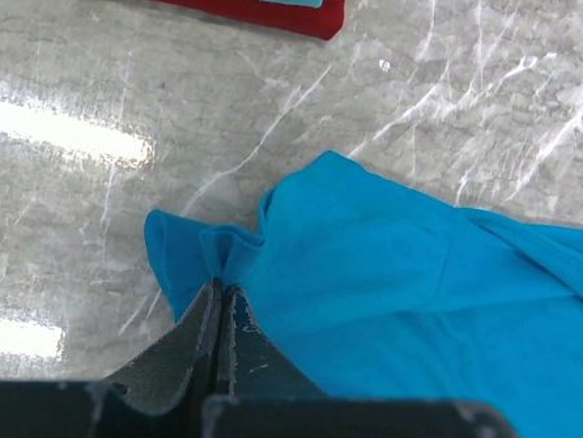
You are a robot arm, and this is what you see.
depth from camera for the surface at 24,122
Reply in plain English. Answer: Approximately 24.0 cm.
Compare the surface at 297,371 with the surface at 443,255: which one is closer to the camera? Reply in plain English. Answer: Pretty sure it's the surface at 297,371.
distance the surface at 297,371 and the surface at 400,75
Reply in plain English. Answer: Somewhere around 25.6 cm.
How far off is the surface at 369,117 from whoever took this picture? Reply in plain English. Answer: Depth: 30.3 cm.
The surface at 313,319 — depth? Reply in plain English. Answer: Around 29.1 cm.
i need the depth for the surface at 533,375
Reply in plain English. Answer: Maybe 35.2 cm.
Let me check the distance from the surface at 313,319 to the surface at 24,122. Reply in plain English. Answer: approx 18.4 cm
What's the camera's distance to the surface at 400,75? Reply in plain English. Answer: Roughly 30.8 cm.
